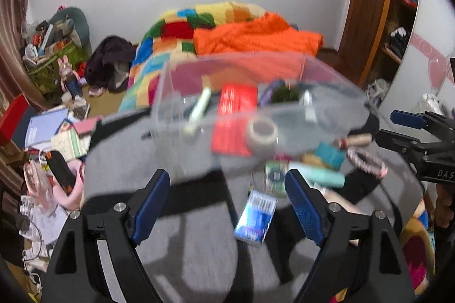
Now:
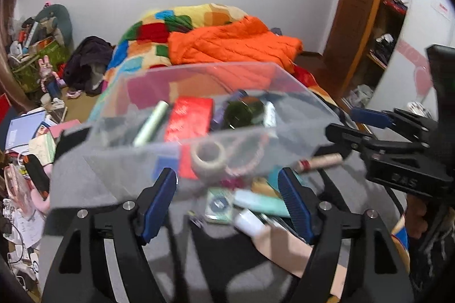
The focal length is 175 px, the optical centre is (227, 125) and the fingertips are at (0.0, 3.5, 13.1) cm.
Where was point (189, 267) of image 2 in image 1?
[251, 240]
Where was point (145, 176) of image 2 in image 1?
[199, 154]
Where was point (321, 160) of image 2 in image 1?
[355, 139]
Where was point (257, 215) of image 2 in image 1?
[312, 185]
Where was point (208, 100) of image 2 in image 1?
[253, 86]
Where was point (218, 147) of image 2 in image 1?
[270, 123]
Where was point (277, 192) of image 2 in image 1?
[328, 164]
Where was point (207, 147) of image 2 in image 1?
[261, 122]
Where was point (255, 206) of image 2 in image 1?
[308, 177]
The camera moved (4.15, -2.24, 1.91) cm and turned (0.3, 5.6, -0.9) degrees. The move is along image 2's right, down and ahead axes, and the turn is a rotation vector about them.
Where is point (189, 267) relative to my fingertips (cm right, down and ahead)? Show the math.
In image 1: (251, 240)
Lens distortion: too large to triangulate
Depth by eye ≈ 11.6 cm
Right of the camera ≈ -3.4 cm
Down from the camera ≈ 12.8 cm
Offset = (right, down, depth) - fingertips = (-3.4, 12.8, 11.6) - (0.0, 3.5, 13.1) = (-3.4, 9.3, -1.5) cm
Between the fingers? no
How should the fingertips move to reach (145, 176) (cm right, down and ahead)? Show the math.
In image 1: (199, 154)
Lens distortion: too large to triangulate
Depth by eye ≈ 14.6 cm
Right of the camera ≈ -7.7 cm
Down from the camera ≈ 4.8 cm
Offset = (right, down, depth) - fingertips = (-7.7, 4.8, 14.6) - (0.0, 3.5, 13.1) = (-7.7, 1.3, 1.5) cm
Between the fingers? no
